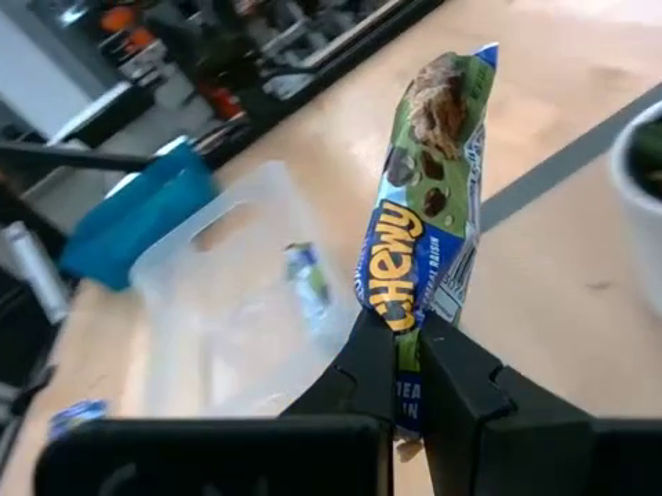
Q: What's the distance from my viewpoint to point (80, 93), in millimetres? A rough figure will do. Leave out the unit.
A: 4438
Q: Report the depth value at point (122, 411). Use millimetres. A rough figure will do. Leave out the unit.
A: 376
Q: In terms of distance from the camera, by what margin does point (148, 168) exceed point (175, 321), in millimetres? A rough figure will do. Leave out the unit.
A: 157
Q: Is it point (71, 115) or point (124, 310) that's farther from the camera?
A: point (71, 115)
